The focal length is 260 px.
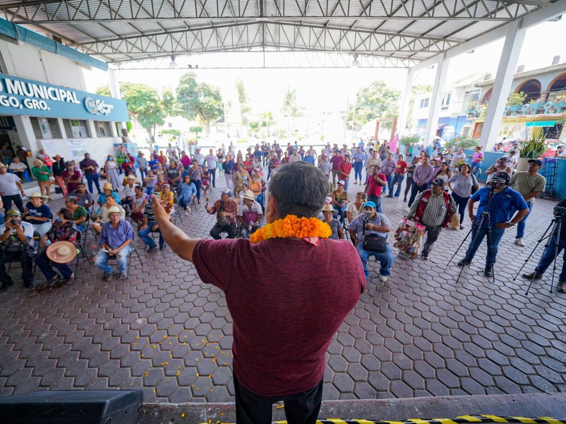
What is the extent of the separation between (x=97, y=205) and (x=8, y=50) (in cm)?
918

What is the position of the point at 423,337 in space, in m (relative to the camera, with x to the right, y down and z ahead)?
(2.01, 1.81, 3.75)

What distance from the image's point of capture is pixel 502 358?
3443 mm

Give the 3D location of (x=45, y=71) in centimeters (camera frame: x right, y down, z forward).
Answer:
(-1259, -747, 1311)

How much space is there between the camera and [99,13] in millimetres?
12557

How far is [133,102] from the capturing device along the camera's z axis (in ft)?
100

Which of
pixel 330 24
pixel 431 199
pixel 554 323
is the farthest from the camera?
pixel 330 24

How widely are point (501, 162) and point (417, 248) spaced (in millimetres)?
3761

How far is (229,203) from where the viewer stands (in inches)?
239

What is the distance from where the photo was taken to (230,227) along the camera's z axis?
601 centimetres

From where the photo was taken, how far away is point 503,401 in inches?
108

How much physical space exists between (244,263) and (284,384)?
82 cm

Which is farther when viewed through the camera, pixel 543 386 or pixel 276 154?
pixel 276 154

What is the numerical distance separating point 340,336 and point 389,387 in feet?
2.84

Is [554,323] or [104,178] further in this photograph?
[104,178]

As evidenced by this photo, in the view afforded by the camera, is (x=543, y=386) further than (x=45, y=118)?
No

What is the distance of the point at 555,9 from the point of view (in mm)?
10247

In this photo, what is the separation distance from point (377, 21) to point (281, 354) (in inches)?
725

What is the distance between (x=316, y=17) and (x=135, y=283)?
1239 cm

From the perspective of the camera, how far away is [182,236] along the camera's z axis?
1.42m

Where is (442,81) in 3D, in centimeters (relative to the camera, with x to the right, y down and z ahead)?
(1081, -887, 1776)

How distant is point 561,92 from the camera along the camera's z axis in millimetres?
21987

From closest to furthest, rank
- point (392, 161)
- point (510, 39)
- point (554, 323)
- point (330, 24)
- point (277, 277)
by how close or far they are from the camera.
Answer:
1. point (277, 277)
2. point (554, 323)
3. point (392, 161)
4. point (510, 39)
5. point (330, 24)
